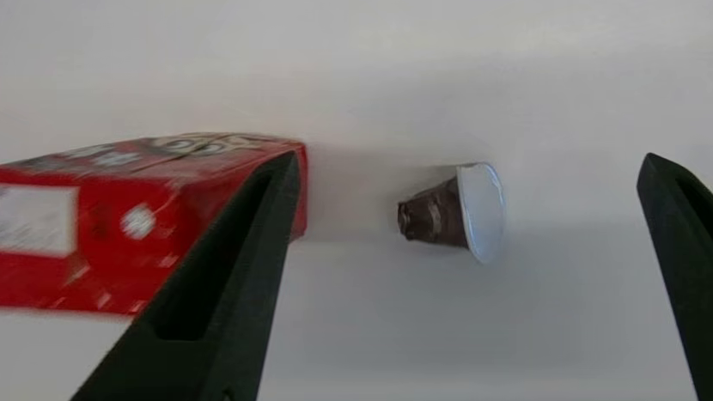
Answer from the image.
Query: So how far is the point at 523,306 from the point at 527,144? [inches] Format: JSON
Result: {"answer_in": 2.3}
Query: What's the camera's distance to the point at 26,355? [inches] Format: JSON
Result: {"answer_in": 9.3}
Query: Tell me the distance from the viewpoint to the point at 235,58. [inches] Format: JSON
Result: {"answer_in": 8.0}
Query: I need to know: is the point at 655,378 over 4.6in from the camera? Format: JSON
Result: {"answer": true}
